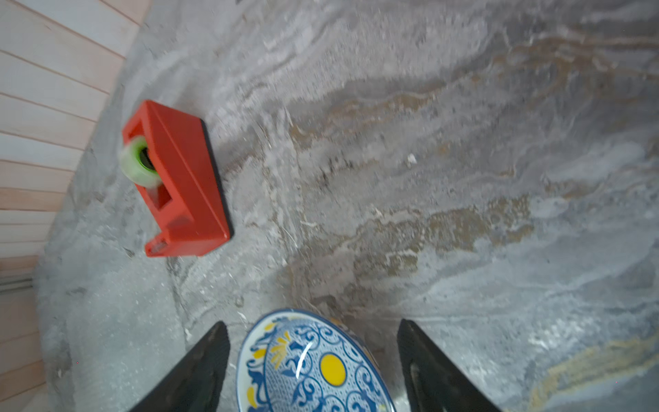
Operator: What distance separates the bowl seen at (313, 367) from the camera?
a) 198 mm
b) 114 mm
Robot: a
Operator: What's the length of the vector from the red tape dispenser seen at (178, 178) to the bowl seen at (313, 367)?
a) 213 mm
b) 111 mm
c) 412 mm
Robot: a
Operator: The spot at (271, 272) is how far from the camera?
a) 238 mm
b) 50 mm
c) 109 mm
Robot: a
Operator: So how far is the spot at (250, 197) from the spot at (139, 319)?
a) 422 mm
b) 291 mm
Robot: b
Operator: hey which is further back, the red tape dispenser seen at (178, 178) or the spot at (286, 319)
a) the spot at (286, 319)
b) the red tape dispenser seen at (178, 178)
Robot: b
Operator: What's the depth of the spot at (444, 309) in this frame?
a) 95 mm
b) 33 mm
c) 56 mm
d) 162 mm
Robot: d
